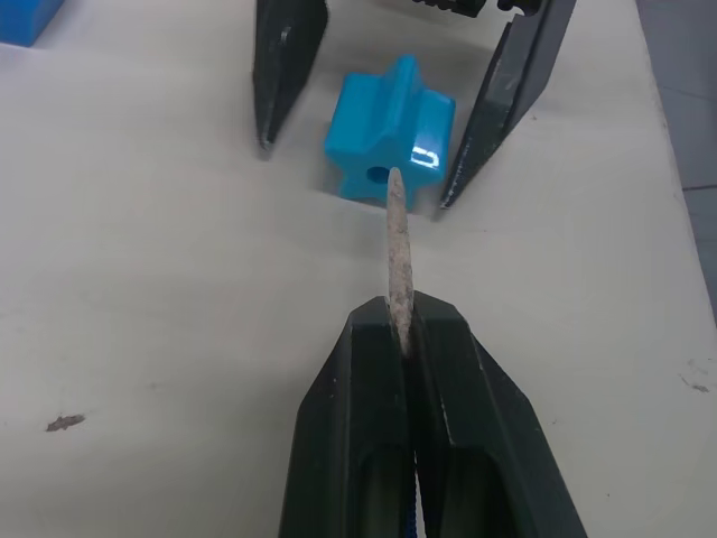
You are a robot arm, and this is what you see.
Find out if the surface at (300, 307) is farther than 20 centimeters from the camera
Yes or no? No.
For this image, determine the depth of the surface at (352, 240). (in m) 0.124
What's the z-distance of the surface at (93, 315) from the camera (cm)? 10.7
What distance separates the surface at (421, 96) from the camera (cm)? 12.6
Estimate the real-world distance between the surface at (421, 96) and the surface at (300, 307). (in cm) 6.9
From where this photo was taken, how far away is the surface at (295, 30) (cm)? 12.9
